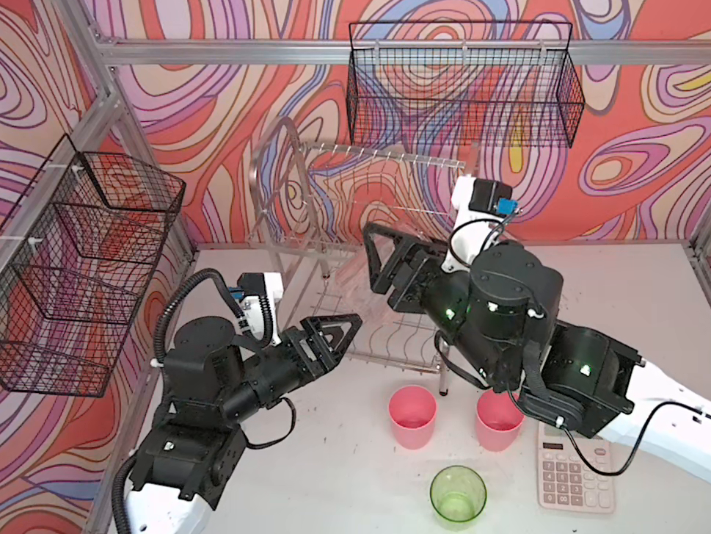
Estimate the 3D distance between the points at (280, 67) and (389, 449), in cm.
70.4
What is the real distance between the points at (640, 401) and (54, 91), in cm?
93.7
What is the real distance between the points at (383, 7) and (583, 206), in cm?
60.2
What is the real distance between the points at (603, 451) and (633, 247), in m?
0.563
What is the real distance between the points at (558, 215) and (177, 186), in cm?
79.3
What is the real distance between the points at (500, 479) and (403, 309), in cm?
50.6
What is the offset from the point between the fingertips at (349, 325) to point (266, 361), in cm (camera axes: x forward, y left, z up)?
-9.2, 8.0, -3.5
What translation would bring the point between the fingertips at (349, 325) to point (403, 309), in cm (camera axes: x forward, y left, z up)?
-17.8, -7.5, 2.4
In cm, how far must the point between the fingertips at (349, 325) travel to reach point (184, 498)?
28.3
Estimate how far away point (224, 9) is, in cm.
89.2
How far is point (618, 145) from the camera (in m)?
1.088
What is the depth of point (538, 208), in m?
1.221
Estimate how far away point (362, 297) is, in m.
1.073
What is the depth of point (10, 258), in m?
0.691
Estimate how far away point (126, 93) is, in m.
0.982
